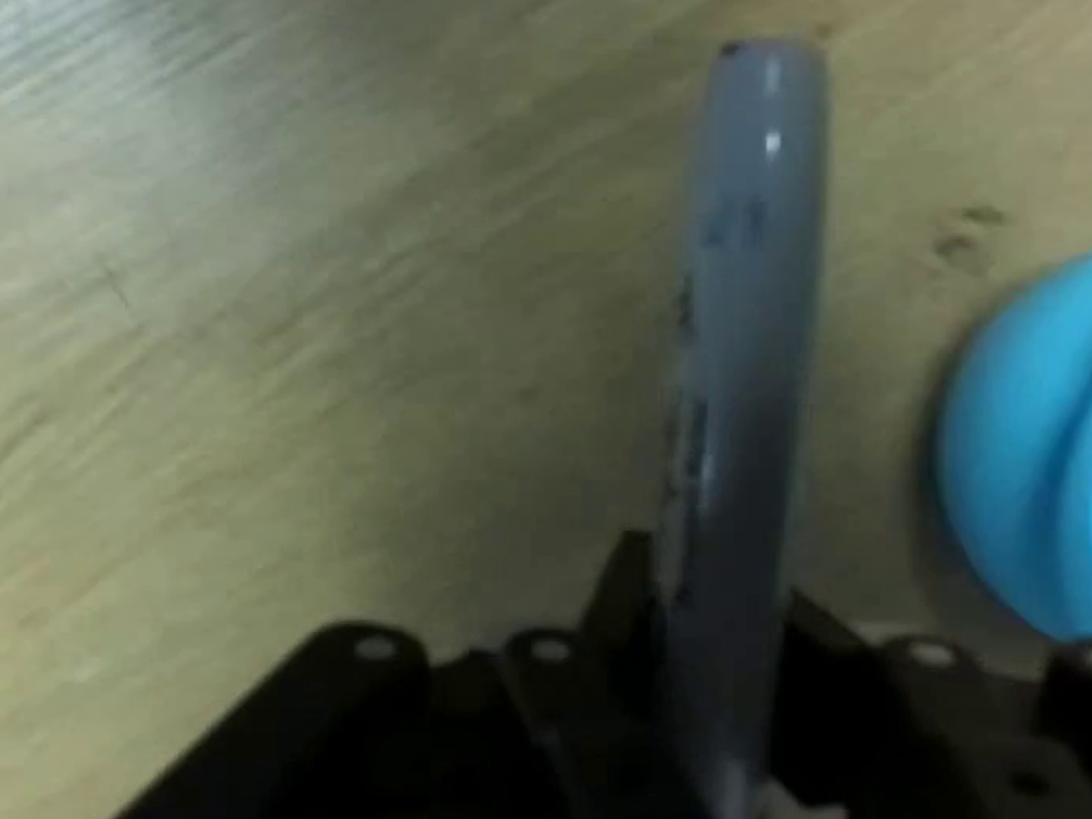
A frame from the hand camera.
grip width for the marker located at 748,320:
1.3 cm
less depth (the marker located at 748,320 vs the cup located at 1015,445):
The marker
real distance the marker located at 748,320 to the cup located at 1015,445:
16.4 cm
